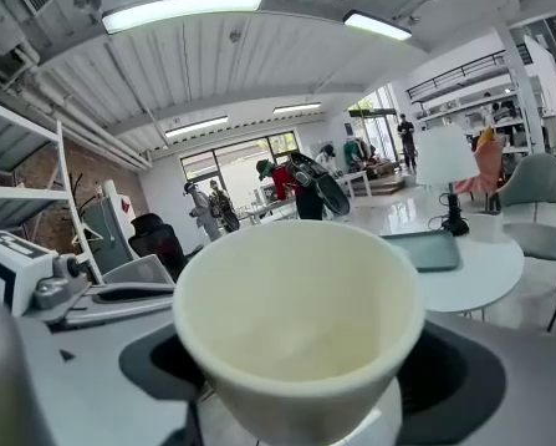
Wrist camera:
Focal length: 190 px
Out of the empty cup located at column 300, row 320 and the surface at column 121, row 207, closest to the camera is the empty cup located at column 300, row 320.
The z-distance from the camera to the surface at column 195, row 91 is 2.57 metres.
The segment joining the surface at column 443, row 303 and the surface at column 215, row 175 has a length of 5.04 metres.
The straight-line distance between the surface at column 134, row 221 and the empty cup located at column 300, row 320 is 2.00 metres.
In the real scene, the surface at column 230, row 46 and the surface at column 195, row 91 are separated by 1.05 metres, point to point.
Of the surface at column 443, row 303 and the surface at column 134, row 221, the one with the larger depth is the surface at column 134, row 221.
Between the surface at column 230, row 46 and the surface at column 215, row 175, the one more in the foreground is the surface at column 230, row 46.
